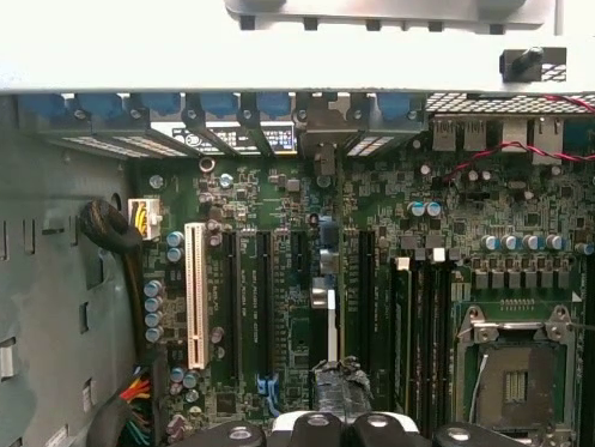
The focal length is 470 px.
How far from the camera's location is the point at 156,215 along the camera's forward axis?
27.8cm

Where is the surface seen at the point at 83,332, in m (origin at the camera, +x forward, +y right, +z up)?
(0.228, -0.103, -0.053)

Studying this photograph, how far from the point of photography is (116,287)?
270mm

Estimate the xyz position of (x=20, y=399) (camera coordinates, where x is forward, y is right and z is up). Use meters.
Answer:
(0.177, -0.104, -0.066)

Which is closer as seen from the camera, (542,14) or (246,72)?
(246,72)

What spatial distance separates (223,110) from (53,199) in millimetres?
90

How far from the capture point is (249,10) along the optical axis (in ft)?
0.967

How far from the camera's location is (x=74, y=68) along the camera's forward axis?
0.135 meters

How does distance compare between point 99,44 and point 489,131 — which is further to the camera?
point 489,131

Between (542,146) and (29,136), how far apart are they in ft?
0.811

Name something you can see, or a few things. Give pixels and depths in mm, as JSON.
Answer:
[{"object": "gpu", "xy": [328, 320], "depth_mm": 219}, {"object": "processor socket", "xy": [517, 380], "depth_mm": 287}]

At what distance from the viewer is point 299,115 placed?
17.5cm

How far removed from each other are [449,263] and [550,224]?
72 mm

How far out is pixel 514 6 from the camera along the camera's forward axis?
0.290m

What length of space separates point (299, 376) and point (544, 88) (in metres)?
0.217

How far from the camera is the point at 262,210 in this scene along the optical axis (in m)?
0.286

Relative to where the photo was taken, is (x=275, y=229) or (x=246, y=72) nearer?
(x=246, y=72)

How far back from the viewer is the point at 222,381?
11.42 inches
